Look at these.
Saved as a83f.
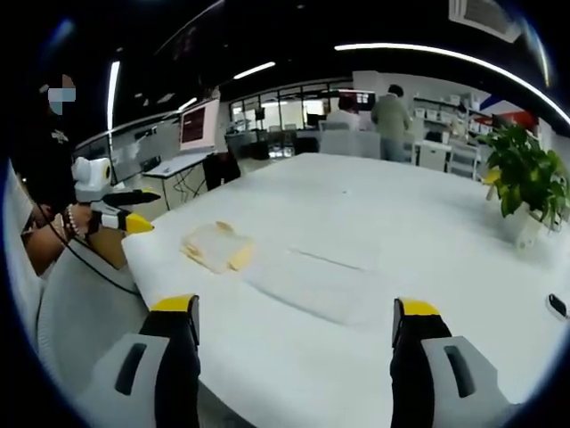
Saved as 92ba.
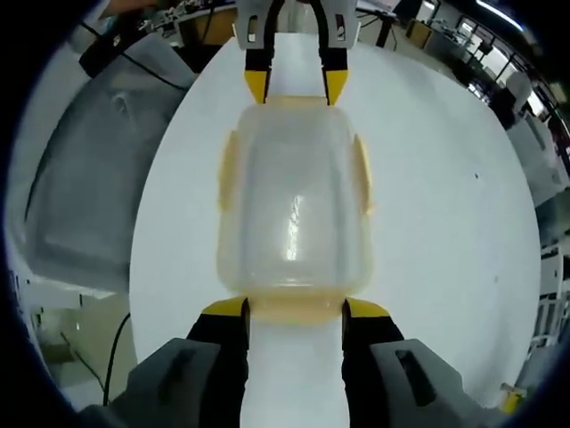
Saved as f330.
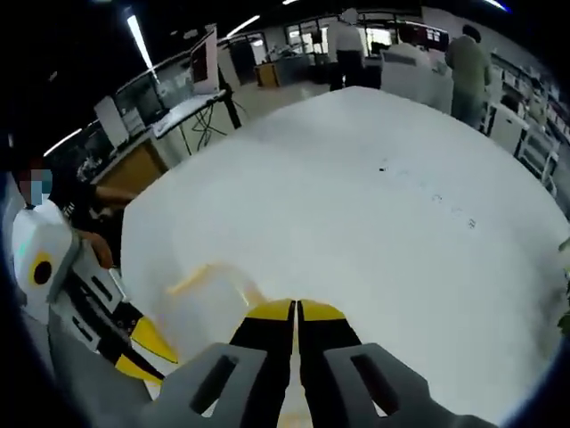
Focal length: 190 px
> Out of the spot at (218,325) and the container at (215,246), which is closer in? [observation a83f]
the spot at (218,325)
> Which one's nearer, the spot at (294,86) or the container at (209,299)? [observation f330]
the container at (209,299)
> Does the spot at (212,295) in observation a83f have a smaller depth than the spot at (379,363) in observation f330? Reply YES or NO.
NO
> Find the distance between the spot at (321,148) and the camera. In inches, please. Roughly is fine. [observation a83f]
56 inches
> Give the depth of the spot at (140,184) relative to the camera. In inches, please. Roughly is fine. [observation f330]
57 inches
